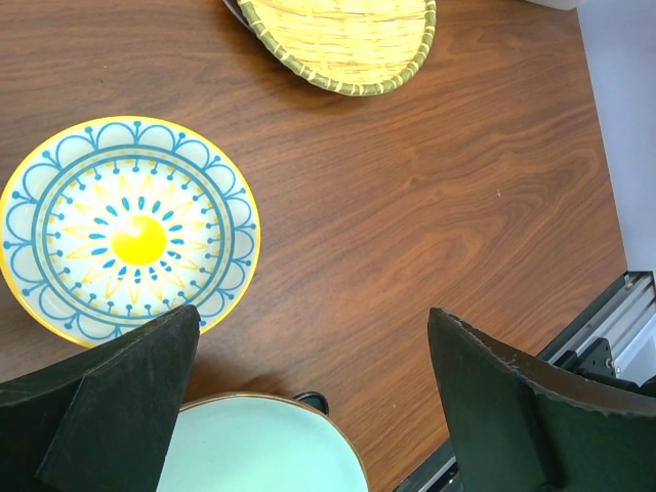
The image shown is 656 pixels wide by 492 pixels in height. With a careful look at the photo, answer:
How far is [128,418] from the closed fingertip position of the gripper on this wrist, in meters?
0.069

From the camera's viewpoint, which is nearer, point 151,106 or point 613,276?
point 151,106

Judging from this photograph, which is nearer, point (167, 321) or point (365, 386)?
point (167, 321)

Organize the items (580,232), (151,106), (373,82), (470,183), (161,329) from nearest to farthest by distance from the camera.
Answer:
1. (161,329)
2. (151,106)
3. (373,82)
4. (470,183)
5. (580,232)

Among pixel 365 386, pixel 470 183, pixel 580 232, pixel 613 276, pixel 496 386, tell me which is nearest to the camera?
pixel 496 386

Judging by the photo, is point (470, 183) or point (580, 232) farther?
point (580, 232)

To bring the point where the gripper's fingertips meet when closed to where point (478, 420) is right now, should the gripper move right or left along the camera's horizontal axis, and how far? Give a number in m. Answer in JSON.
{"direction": "right", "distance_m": 0.044}

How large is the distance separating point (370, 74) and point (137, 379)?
0.934 feet

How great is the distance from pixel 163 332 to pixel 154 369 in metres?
0.011

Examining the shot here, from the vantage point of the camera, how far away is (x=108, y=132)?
0.199 metres

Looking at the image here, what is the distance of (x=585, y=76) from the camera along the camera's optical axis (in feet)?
1.880

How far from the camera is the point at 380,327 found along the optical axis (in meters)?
0.355

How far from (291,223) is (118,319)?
0.139 meters

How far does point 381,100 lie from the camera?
36.2cm

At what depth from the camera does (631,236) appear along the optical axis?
643mm

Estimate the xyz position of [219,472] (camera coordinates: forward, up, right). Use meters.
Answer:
(0.224, -0.126, -0.065)

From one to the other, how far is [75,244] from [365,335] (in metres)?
0.225

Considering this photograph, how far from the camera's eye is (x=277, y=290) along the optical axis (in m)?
0.301

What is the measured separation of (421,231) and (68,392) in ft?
1.121

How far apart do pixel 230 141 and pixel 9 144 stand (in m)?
0.125

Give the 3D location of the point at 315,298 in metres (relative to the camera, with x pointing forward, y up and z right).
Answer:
(0.318, -0.039, -0.015)

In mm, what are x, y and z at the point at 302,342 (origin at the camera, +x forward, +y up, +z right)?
(311, -73, -25)

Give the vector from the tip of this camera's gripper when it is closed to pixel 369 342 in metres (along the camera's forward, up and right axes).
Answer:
(0.199, -0.057, 0.038)

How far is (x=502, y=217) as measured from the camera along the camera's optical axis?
17.92 inches

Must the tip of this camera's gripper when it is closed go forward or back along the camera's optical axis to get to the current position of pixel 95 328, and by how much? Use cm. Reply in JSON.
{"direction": "forward", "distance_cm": 4.9}

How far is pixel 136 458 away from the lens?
0.328ft

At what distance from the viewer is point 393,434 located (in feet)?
1.178
